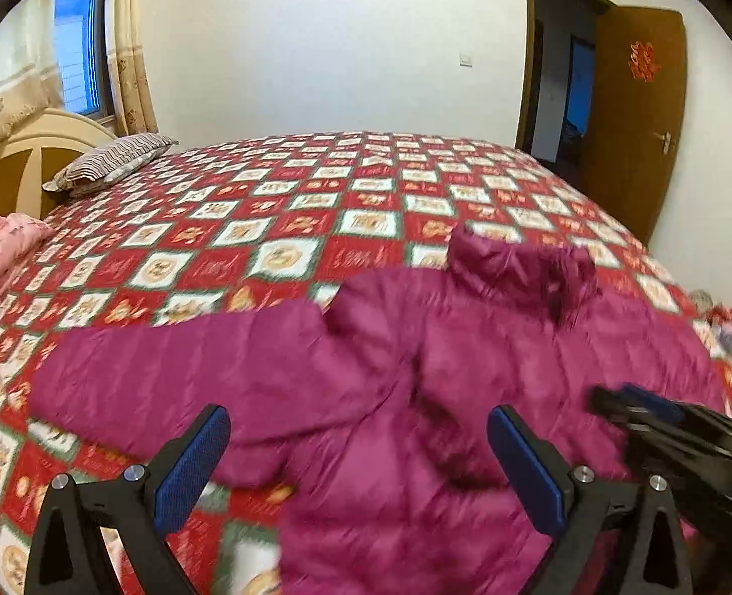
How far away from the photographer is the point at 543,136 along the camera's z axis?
3133 millimetres

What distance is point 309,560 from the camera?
119mm

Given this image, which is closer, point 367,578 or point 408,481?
point 367,578

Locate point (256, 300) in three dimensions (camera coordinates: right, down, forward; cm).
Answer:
(-11.3, 0.3, 30.8)

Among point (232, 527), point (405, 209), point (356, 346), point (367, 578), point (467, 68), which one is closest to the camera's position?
point (367, 578)

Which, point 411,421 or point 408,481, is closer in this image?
point 408,481

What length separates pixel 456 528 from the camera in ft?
0.44

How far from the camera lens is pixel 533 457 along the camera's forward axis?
0.238 ft

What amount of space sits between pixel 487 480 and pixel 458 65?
7.375 feet

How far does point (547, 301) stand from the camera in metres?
0.27

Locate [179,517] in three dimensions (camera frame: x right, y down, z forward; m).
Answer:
(-0.052, 0.060, 0.058)

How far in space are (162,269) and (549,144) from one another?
4387 millimetres

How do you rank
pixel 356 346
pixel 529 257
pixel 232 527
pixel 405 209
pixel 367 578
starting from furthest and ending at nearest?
pixel 405 209, pixel 529 257, pixel 356 346, pixel 232 527, pixel 367 578

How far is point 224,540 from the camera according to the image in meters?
0.13

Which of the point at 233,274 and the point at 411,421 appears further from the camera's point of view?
the point at 233,274

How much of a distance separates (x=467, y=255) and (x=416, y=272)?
0.06m

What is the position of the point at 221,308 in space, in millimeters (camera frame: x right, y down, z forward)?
(-151, 10, 300)

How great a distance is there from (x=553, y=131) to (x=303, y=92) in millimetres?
3275

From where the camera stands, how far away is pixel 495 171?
715mm

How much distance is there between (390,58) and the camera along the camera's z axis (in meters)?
1.55

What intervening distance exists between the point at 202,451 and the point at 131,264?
17.49 inches

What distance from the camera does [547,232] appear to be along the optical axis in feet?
1.50

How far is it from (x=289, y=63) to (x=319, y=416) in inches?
83.50
